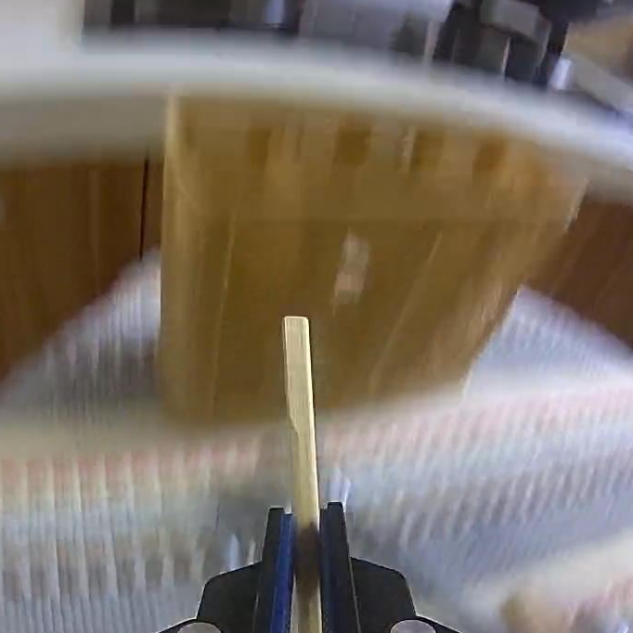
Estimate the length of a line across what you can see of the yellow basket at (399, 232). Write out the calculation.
Physical size ≈ 13.9 cm
Edges: (363, 402), (377, 115)
Size in the image = √((377 - 363)² + (402 - 115)²) = 287 px
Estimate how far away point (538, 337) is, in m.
0.396
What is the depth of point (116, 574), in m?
0.231
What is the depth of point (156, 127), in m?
0.324
